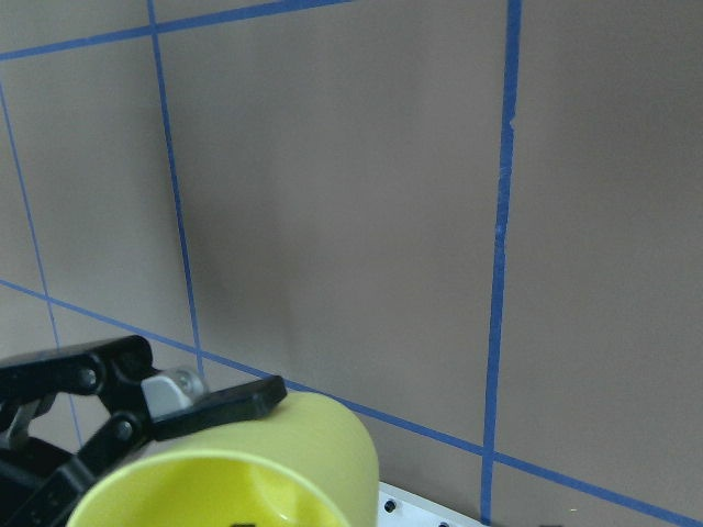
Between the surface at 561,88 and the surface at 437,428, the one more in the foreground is the surface at 561,88.
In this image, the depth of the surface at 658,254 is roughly 0.345 m.
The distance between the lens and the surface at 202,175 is 0.585 m.
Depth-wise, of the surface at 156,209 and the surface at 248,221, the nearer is the surface at 248,221.
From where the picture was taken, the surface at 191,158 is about 0.588 m away.
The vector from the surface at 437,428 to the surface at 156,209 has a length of 0.438 m.
